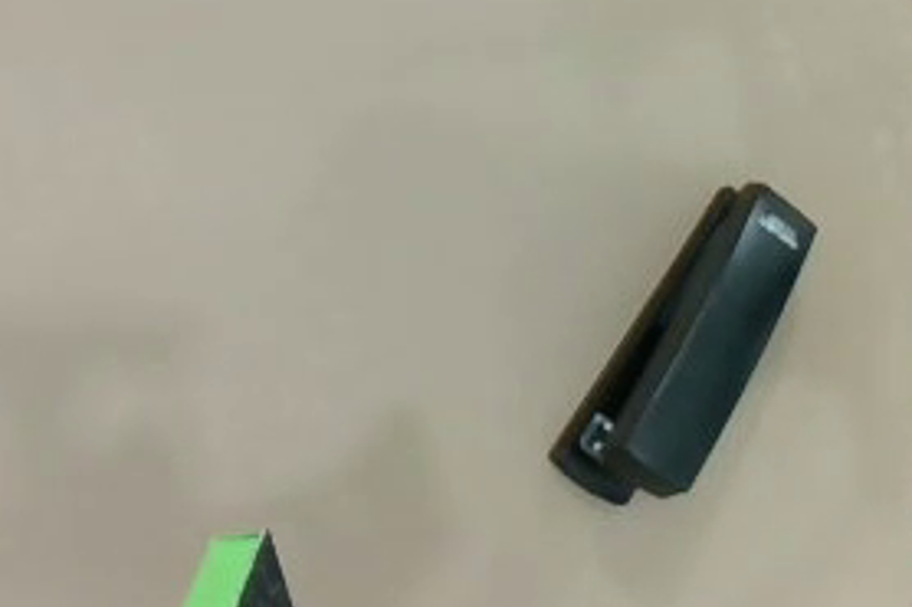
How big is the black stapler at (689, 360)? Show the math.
Real size ≈ 12.0 cm
Endpoints: (602, 496), (790, 203)
Size in pixels = √((790 − 602)² + (496 − 203)²) = 348 px
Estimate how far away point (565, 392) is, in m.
0.411
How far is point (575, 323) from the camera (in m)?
0.416
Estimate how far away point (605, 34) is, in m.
0.433
